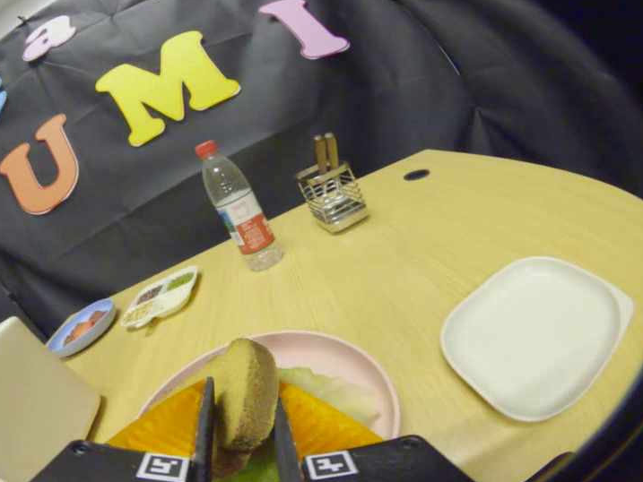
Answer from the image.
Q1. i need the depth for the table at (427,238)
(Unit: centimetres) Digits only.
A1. 35.8

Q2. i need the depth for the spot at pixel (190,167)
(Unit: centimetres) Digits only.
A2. 70.7

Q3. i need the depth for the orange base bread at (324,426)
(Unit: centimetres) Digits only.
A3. 8.9

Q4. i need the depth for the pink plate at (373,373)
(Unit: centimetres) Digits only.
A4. 16.4

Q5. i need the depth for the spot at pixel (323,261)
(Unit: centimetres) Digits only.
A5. 40.7

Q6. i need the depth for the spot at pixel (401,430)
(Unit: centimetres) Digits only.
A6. 14.2

